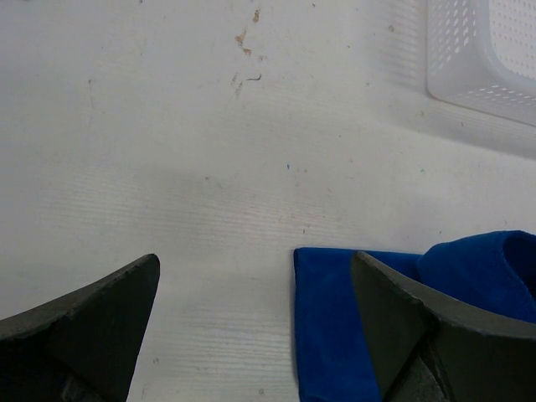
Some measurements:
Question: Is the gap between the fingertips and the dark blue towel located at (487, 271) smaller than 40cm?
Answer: Yes.

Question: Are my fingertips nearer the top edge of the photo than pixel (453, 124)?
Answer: No.

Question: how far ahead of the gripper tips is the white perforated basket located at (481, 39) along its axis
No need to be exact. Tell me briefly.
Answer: 20cm more.

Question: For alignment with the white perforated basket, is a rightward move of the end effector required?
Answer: Yes.

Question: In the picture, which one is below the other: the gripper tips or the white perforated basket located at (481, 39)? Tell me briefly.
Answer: In the picture, the gripper tips are below the white perforated basket located at (481, 39).

